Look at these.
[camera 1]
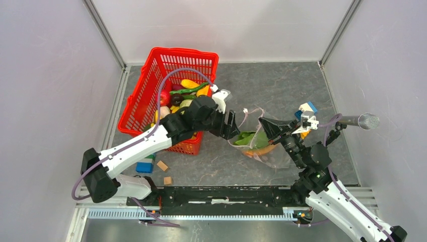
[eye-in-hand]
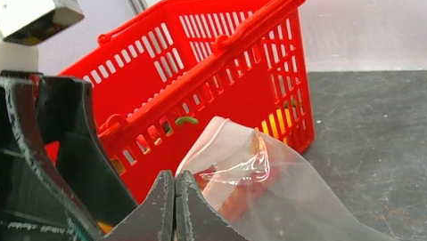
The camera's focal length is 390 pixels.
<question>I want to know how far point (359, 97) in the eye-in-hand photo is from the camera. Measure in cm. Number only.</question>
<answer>65.3</answer>
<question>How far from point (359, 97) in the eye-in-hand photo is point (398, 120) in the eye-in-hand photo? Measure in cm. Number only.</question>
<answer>9.1</answer>
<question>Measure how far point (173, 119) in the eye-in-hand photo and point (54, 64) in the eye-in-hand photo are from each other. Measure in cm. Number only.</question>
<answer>56.9</answer>
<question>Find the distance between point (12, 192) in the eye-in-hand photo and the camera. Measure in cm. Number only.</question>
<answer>19.6</answer>
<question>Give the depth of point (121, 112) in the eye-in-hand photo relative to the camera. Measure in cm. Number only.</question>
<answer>66.3</answer>
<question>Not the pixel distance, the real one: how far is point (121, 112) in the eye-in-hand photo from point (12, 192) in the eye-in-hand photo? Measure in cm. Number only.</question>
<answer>47.2</answer>
